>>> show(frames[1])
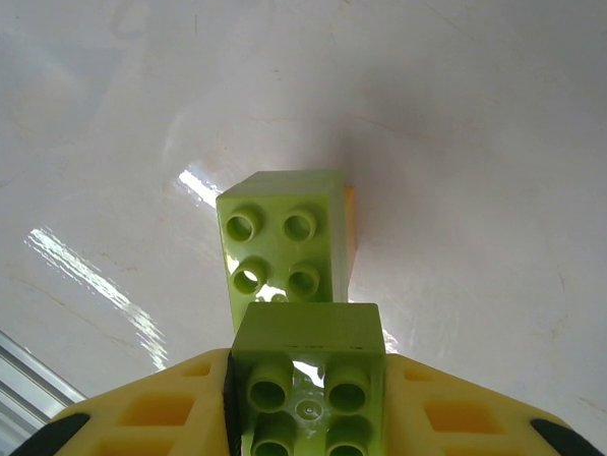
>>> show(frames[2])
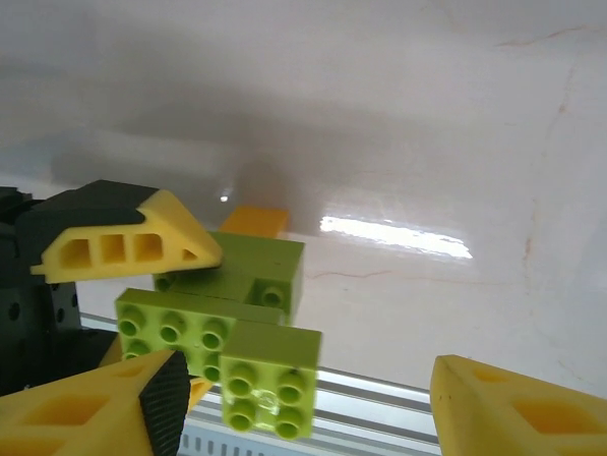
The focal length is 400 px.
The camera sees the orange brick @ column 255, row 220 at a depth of 22cm.
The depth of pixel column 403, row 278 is 25cm.
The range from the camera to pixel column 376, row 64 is 20cm.
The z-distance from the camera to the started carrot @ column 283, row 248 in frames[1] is 11cm.
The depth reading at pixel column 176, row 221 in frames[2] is 15cm.
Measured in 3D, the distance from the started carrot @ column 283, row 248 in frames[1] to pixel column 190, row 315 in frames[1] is 13cm.
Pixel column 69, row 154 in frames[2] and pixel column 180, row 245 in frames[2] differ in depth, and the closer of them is pixel column 180, row 245 in frames[2].
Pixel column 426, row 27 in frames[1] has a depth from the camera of 15cm.
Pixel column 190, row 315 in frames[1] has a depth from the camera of 22cm.
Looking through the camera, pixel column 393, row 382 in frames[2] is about 28cm away.
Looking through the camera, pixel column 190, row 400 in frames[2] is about 17cm away.
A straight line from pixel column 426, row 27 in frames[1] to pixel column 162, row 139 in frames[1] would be 13cm long.
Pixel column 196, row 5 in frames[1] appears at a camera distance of 17cm.
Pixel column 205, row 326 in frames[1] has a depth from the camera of 22cm.
